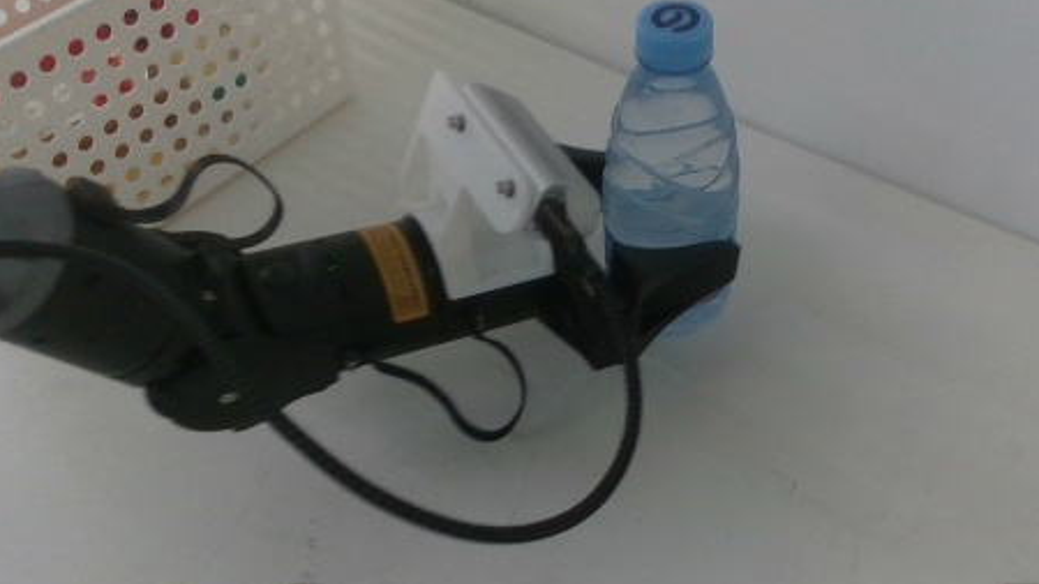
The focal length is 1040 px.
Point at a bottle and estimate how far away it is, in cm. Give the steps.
Location: (668, 192)
Edges: (613, 125), (735, 125)
Size in pixels = 735 - 613 = 122 px
True size ≈ 5.3 cm
Distance = focal length * true size / size in pixels = 1040 * 5.3 / 122 = 45.2 cm
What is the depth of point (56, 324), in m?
0.34
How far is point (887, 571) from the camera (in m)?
0.47
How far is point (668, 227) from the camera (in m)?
0.46
